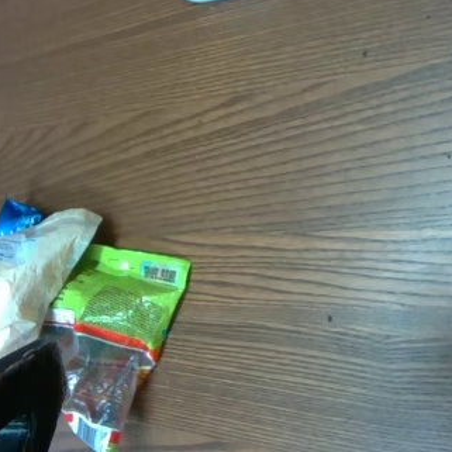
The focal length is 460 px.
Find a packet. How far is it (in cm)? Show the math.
Position in the image: (114, 304)
Endpoints: (47, 319), (156, 361)
Apparent size = sqrt((156 - 47)^2 + (361 - 319)^2) = 117 px
Real size: about 9.8 cm
Distance = focal length * real size / apparent size = 460 * 9.8 / 117 = 38.5 cm
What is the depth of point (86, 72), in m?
0.48
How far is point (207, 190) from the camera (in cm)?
39.5
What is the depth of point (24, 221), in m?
0.45
